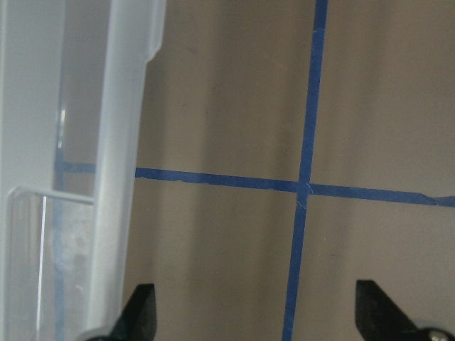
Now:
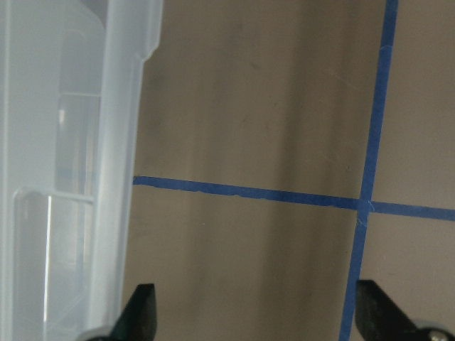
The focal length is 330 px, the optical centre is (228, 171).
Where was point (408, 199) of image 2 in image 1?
[345, 181]
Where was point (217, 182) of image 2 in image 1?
[160, 168]
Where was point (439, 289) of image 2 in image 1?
[378, 269]
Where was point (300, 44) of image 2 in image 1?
[235, 28]
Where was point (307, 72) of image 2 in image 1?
[243, 56]
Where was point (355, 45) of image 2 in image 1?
[289, 28]
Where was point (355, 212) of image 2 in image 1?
[295, 195]
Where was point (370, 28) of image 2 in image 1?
[303, 12]
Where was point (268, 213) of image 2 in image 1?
[210, 197]
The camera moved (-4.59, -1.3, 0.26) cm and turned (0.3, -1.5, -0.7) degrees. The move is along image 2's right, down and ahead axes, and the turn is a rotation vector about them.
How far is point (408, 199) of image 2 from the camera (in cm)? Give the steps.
Same point in image 1: (345, 181)
Lens distortion: small
With the camera's turn undone = (345, 181) rotated by (-0.3, 1.5, 0.7) degrees = (355, 184)
Shift in x = 355 - 408 = -53 px
Pixels from centre = 355 - 228 = 127 px
Depth = (focal length * move right - pixels from centre * move ahead) / shift = (330 * (-4.59) - 127 * 0.26) / (-53) = (-1514.7 - 33.02) / (-53) = -1547.72 / (-53) = 29.2 cm
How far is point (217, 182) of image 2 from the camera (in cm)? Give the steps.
Same point in image 1: (160, 168)
Lens distortion: small
With the camera's turn undone = (160, 168) rotated by (-0.3, 1.5, 0.7) degrees = (169, 169)
Shift in x = 169 - 217 = -48 px
Pixels from centre = 169 - 228 = -59 px
Depth = (focal length * move right - pixels from centre * move ahead) / shift = (330 * (-4.59) - (-59) * 0.26) / (-48) = (-1514.7 - (-15.34)) / (-48) = -1499.36 / (-48) = 31.2 cm
